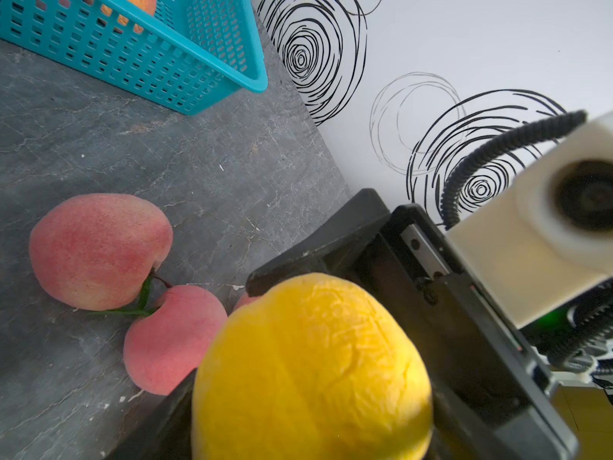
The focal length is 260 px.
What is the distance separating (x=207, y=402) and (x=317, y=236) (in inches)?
2.87

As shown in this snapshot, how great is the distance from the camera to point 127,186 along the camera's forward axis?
248 millimetres

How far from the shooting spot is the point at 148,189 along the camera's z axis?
26.3 centimetres

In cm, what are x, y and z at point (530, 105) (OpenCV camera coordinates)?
(41.5, -21.6, 47.5)

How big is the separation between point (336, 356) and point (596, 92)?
0.65m

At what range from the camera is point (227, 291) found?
0.29m

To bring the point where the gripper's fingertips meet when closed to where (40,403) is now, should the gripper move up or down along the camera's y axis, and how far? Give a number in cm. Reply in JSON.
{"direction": "down", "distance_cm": 5.1}

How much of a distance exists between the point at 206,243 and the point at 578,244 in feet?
0.95

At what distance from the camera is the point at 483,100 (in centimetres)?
50.4

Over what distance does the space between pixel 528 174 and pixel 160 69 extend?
0.30 m

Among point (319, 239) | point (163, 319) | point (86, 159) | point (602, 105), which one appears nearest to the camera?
point (319, 239)

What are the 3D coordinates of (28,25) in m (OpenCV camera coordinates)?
(-0.215, -0.149, 0.202)

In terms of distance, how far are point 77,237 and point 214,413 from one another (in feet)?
0.48

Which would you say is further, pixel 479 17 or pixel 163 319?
pixel 479 17

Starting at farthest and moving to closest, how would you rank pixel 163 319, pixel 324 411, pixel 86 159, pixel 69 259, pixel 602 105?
pixel 602 105, pixel 86 159, pixel 163 319, pixel 69 259, pixel 324 411

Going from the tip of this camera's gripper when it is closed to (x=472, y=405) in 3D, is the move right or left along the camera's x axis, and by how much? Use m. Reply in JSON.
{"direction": "right", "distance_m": 0.069}

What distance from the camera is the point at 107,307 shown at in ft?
0.56

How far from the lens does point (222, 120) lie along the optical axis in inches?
14.96

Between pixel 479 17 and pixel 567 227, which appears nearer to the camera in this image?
pixel 567 227

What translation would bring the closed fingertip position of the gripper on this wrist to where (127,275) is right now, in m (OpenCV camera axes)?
(-0.115, -0.024, 0.070)

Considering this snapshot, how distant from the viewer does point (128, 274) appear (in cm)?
16.5

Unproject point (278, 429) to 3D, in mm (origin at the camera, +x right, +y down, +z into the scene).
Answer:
(-7, 47, 64)

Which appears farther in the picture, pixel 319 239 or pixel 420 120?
pixel 420 120

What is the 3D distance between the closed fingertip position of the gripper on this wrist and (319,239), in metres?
0.05

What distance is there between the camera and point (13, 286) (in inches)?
6.77

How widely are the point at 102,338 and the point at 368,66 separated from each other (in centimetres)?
64.1

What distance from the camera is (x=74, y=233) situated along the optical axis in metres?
0.15
